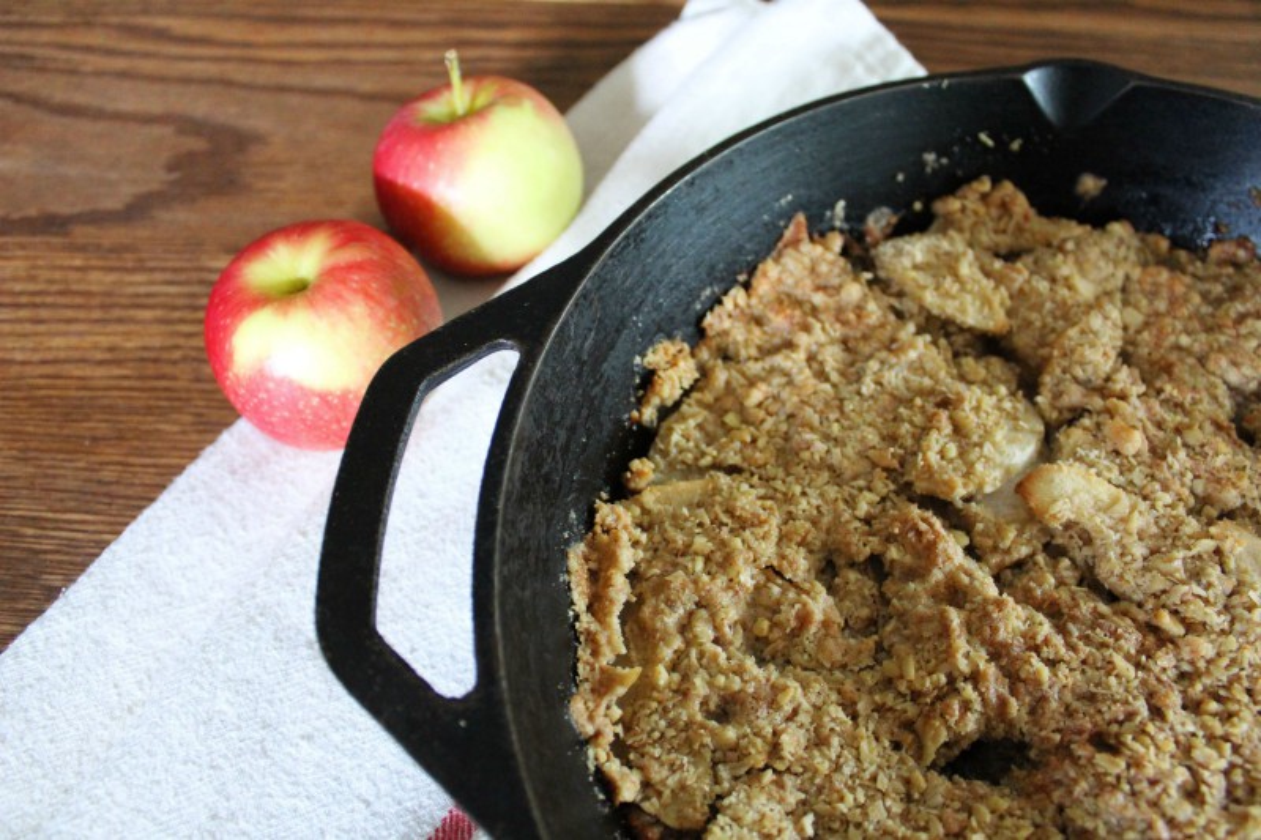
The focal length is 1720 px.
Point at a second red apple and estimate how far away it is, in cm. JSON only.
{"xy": [478, 174], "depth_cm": 56.0}
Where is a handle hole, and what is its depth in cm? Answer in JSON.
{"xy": [440, 527], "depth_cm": 52.8}
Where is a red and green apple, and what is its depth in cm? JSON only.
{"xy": [312, 327], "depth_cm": 52.3}
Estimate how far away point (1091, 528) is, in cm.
47.1
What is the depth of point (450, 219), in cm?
56.8
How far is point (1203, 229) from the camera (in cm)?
53.5
